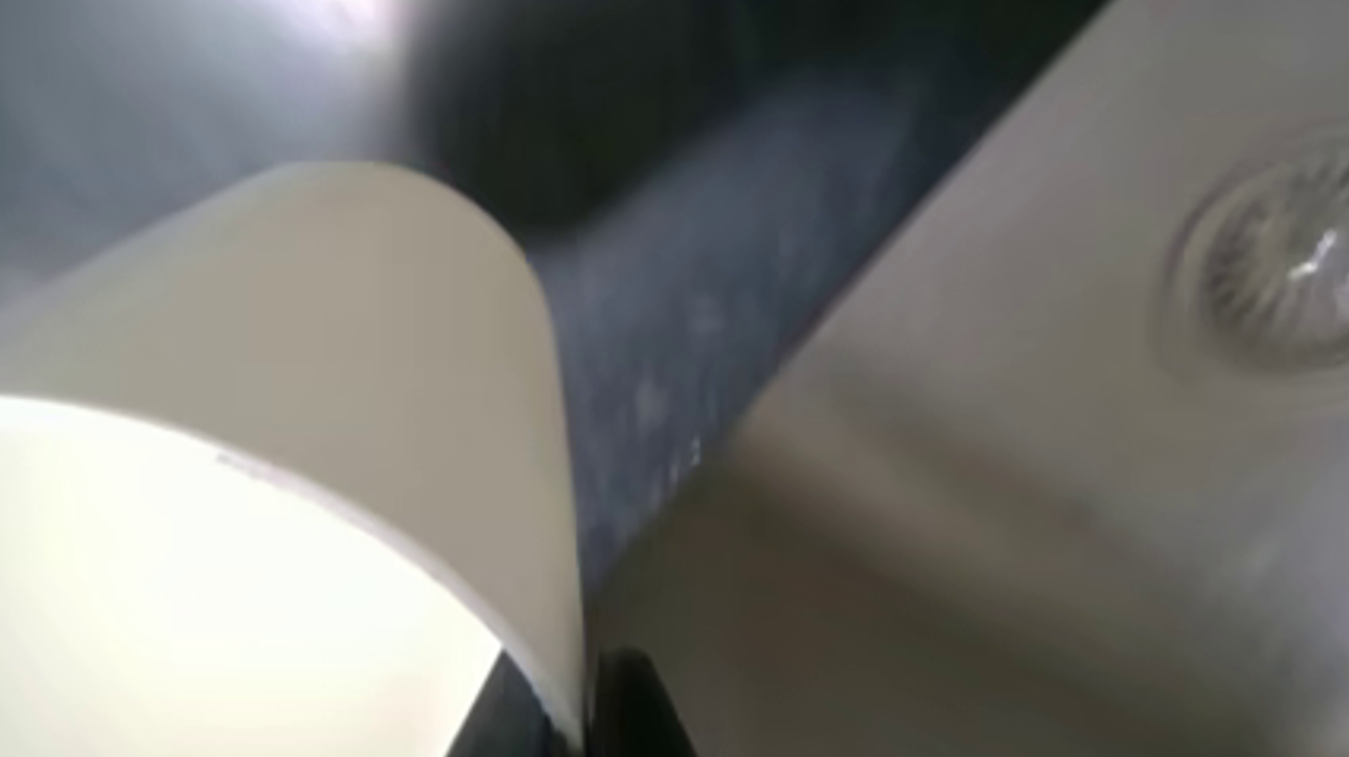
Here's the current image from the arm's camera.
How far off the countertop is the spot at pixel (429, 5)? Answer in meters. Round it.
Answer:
0.00
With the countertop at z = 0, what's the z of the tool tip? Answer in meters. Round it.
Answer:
0.13
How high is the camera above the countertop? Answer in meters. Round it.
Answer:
0.19
